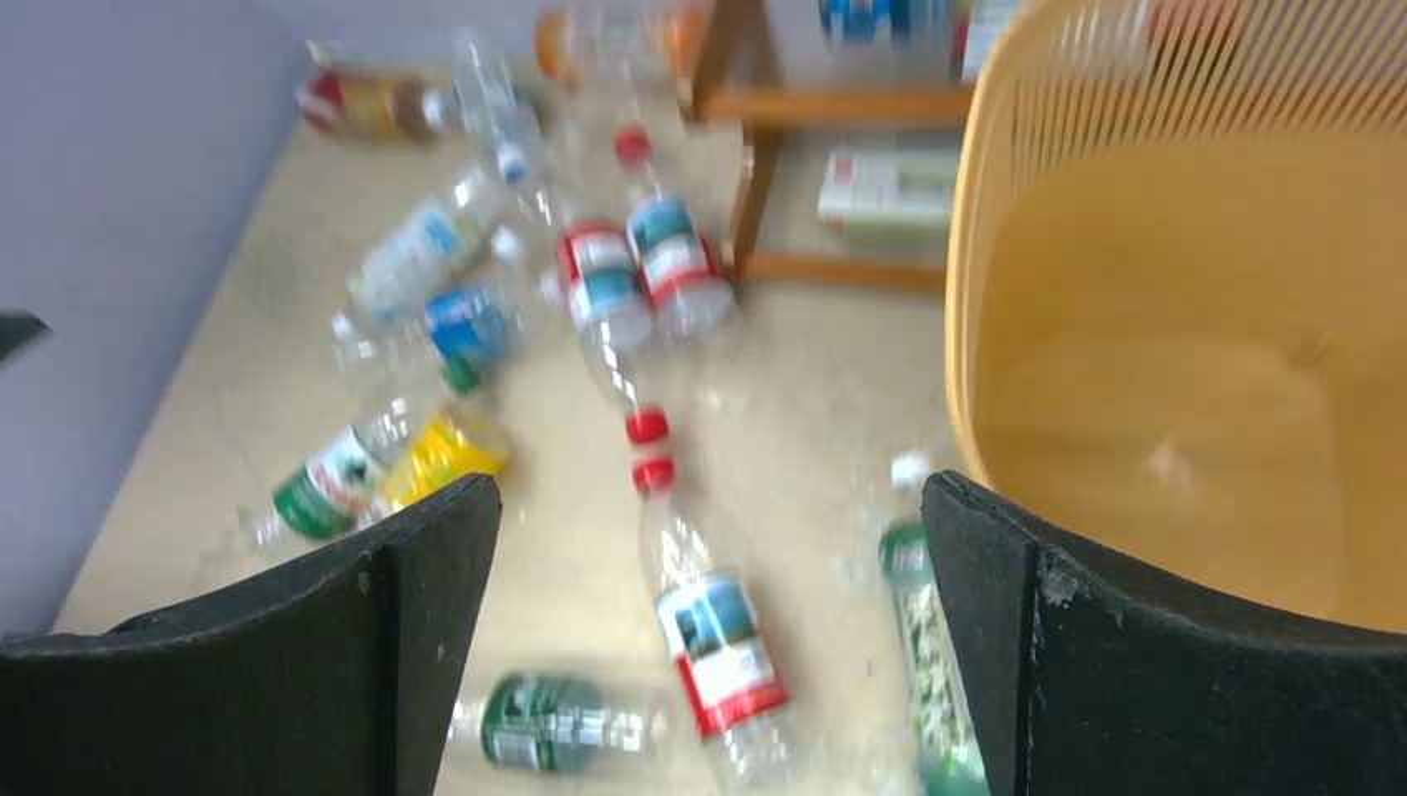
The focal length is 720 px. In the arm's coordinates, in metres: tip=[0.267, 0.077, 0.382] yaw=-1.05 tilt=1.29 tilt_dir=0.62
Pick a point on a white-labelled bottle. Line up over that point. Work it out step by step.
White-labelled bottle: at (730, 679)
Going straight down, the gripper lands at: (889, 628)
Gap right in the image ≈ -0.092 m
Gap up in the image ≈ -0.031 m
Image right, in the arm's axes = (cos(yaw), sin(yaw)) = (cos(-1.05), sin(-1.05)) = (0.498, -0.867)
Image up, in the arm's axes = (-sin(yaw), cos(yaw)) = (0.867, 0.498)
Move = gap right × image right + gap up × image up = -0.092 × (0.498, -0.867) + (-0.031) × (0.867, 0.498) = (-0.073, 0.064) m
New position = tip + move = (0.267, 0.077) + (-0.073, 0.064) = (0.194, 0.141) m
Length of the move = √((-0.073)² + 0.064²) = 0.097 m
Lined up to begin with (within 0.02 m)? 0.097 ≥ 0.02, so no
